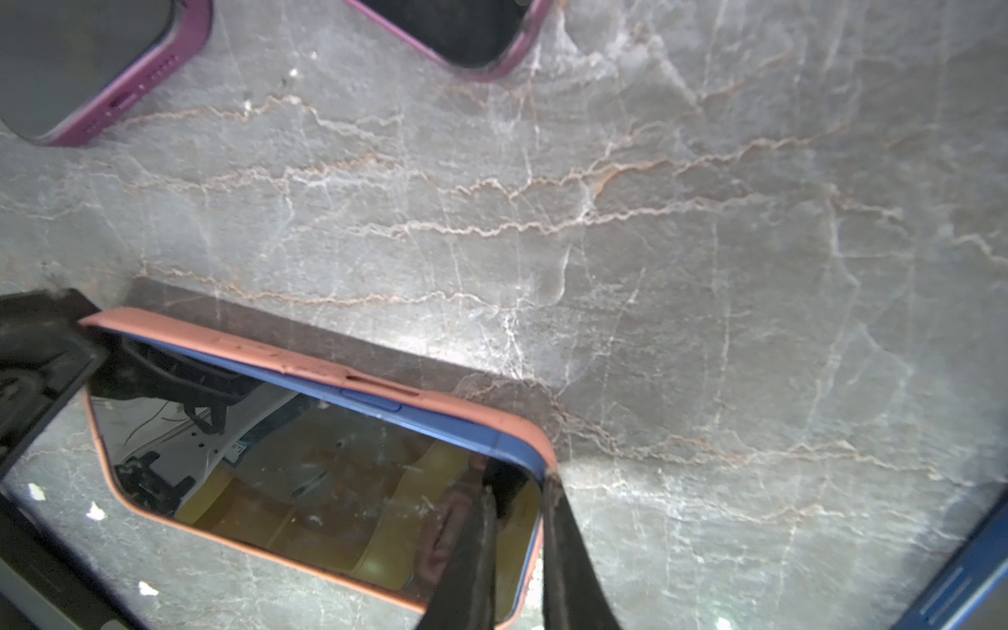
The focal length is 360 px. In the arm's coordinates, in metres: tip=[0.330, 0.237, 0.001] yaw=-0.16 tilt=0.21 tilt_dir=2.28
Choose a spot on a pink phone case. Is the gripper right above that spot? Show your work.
Pink phone case: pixel (138, 322)
Going straight down, the gripper lands at: (514, 499)
Error right in the image ≈ -0.115 m
Error up in the image ≈ 0.038 m
Image right, in the arm's axes = (cos(yaw), sin(yaw)) = (cos(-0.16), sin(-0.16)) = (0.987, -0.159)
Image up, in the arm's axes = (-sin(yaw), cos(yaw)) = (0.159, 0.987)
Move = error right × image right + error up × image up = -0.115 × (0.987, -0.159) + 0.038 × (0.159, 0.987) = (-0.107, 0.056) m
Goal = tip + move = (0.330, 0.237) + (-0.107, 0.056) = (0.223, 0.293) m
Distance to move = √((-0.107)² + 0.056²) = 0.121 m
Lined up (within 0.02 m)? 0.121 ≥ 0.02, so no
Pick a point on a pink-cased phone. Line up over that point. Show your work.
Pink-cased phone: pixel (187, 35)
Going straight down, the gripper lands at: (514, 499)
Error right in the image ≈ -0.079 m
Error up in the image ≈ 0.106 m
Image right, in the arm's axes = (cos(yaw), sin(yaw)) = (cos(-0.16), sin(-0.16)) = (0.987, -0.159)
Image up, in the arm's axes = (-sin(yaw), cos(yaw)) = (0.159, 0.987)
Move = error right × image right + error up × image up = -0.079 × (0.987, -0.159) + 0.106 × (0.159, 0.987) = (-0.061, 0.117) m
Goal = tip + move = (0.330, 0.237) + (-0.061, 0.117) = (0.269, 0.354) m
Distance to move = √((-0.061)² + 0.117²) = 0.132 m
Lined up before the move (within 0.02 m)? 0.132 ≥ 0.02, so no
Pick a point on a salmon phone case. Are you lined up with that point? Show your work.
Salmon phone case: pixel (271, 361)
Going straight down, the gripper lands at: (514, 499)
Error right in the image ≈ -0.072 m
Error up in the image ≈ 0.030 m
Image right, in the arm's axes = (cos(yaw), sin(yaw)) = (cos(-0.16), sin(-0.16)) = (0.987, -0.159)
Image up, in the arm's axes = (-sin(yaw), cos(yaw)) = (0.159, 0.987)
Move = error right × image right + error up × image up = -0.072 × (0.987, -0.159) + 0.030 × (0.159, 0.987) = (-0.066, 0.041) m
Goal = tip + move = (0.330, 0.237) + (-0.066, 0.041) = (0.264, 0.278) m
Distance to move = √((-0.066)² + 0.041²) = 0.078 m
Lined up (within 0.02 m)? 0.078 ≥ 0.02, so no
